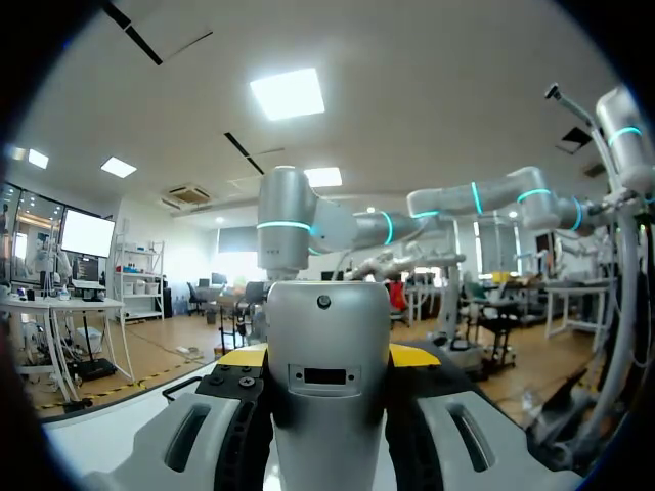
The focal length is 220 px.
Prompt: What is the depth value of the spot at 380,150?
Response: 260.4 cm

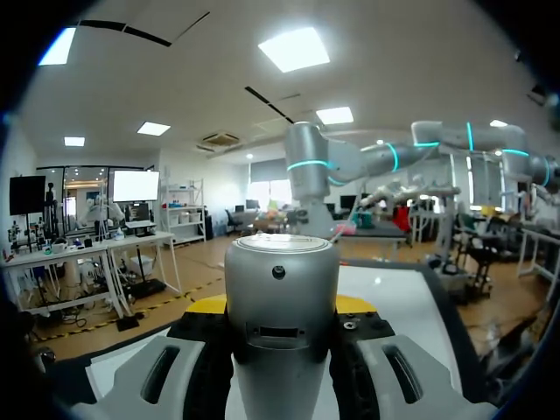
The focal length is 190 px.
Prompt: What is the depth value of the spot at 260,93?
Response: 222.4 cm

